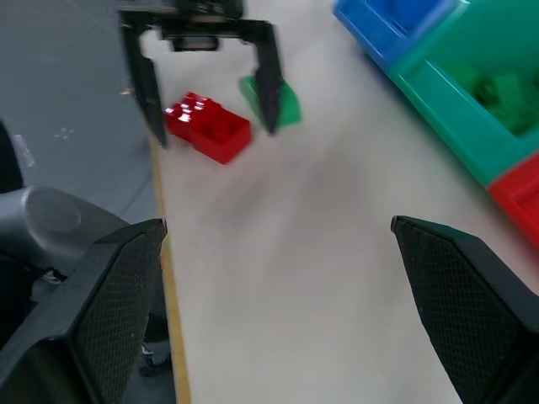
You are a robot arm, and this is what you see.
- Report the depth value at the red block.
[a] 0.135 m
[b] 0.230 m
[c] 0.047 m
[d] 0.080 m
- [b] 0.230 m
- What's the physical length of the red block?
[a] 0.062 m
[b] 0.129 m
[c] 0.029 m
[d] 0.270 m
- [a] 0.062 m
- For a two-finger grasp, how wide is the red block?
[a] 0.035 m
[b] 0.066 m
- [a] 0.035 m
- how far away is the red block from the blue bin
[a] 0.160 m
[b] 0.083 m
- [a] 0.160 m
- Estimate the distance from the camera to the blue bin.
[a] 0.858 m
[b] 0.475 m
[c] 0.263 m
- [c] 0.263 m
